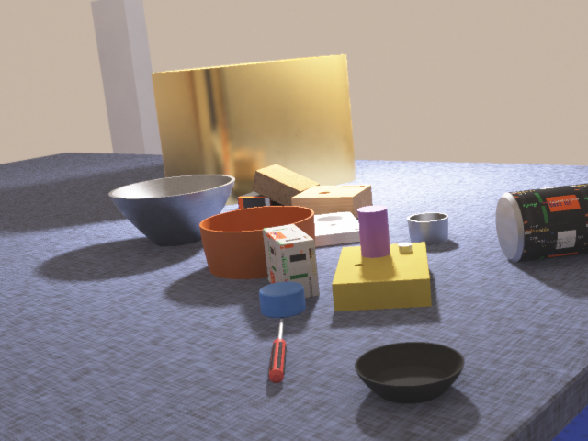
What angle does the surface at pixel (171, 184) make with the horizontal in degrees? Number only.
67
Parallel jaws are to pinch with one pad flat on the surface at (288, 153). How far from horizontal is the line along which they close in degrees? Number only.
0
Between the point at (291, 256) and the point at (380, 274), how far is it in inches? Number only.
3.5
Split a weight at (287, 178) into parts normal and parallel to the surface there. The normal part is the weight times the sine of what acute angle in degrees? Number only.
68
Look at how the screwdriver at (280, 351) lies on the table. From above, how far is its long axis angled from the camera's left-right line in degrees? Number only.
89
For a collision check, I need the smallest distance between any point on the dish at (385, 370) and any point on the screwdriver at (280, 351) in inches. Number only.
2.3
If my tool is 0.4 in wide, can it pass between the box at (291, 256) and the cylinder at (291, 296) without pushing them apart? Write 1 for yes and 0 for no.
0
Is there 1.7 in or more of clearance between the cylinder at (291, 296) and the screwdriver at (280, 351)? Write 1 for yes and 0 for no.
0
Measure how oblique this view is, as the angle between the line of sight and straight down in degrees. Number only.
78
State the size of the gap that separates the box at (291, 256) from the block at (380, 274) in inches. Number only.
0.7
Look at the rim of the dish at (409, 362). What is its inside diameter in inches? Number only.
2.9
